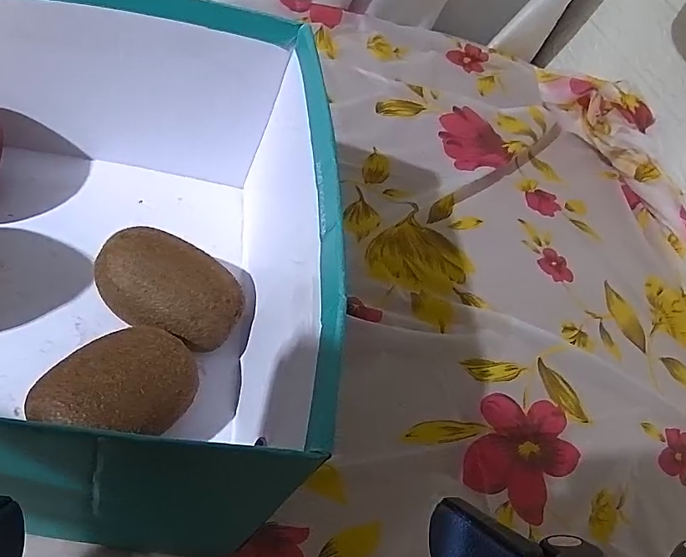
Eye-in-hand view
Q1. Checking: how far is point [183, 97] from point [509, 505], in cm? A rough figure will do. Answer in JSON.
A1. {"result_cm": 25}

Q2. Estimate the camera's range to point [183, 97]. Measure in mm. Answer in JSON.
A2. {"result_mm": 290}

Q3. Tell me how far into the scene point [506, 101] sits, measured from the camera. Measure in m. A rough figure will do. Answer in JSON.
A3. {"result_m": 0.52}

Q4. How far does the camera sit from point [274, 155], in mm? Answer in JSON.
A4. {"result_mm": 288}

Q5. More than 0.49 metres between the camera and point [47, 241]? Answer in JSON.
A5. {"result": false}

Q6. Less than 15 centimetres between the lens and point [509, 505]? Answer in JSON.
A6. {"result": false}

